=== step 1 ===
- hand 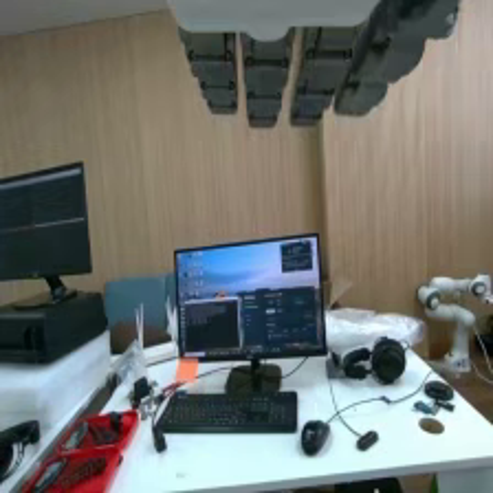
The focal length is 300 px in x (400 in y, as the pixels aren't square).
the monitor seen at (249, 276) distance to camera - 1.10 metres
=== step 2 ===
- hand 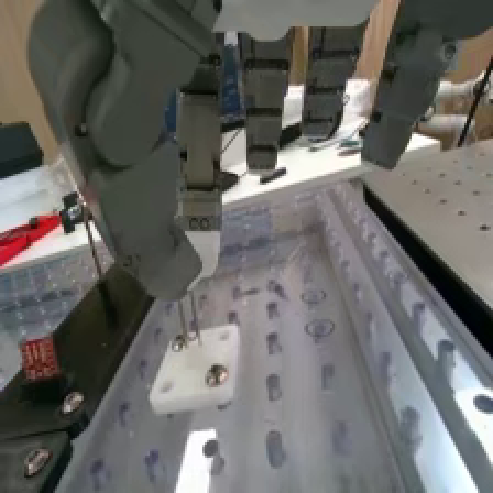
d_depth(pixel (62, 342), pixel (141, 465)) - 0.08 metres
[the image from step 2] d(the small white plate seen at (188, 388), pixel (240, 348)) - 0.03 metres
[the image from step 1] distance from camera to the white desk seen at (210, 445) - 0.85 metres
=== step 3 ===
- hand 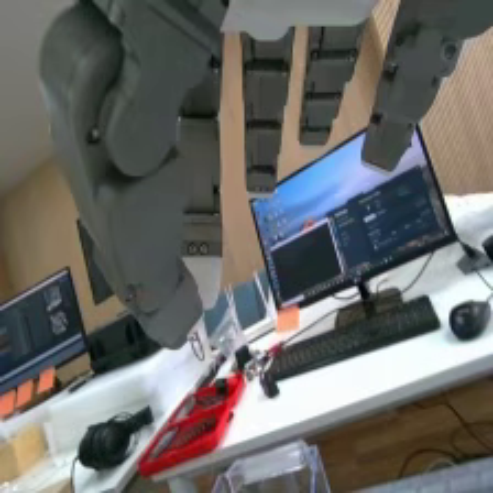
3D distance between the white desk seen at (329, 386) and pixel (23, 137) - 4.19 metres
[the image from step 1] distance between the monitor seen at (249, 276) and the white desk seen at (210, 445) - 0.44 metres
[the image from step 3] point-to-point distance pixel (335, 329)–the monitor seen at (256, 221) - 0.38 metres
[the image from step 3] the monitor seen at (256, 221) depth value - 1.05 metres
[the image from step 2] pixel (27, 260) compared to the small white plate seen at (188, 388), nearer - The small white plate seen at (188, 388)
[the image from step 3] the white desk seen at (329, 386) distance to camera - 0.65 metres
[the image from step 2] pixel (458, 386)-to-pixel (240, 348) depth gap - 0.05 metres
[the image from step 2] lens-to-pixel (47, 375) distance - 0.16 metres
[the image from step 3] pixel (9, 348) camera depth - 1.48 metres
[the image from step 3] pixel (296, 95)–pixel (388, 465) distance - 2.18 metres
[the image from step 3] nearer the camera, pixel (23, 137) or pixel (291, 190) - Pixel (291, 190)
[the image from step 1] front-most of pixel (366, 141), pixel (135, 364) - Pixel (135, 364)
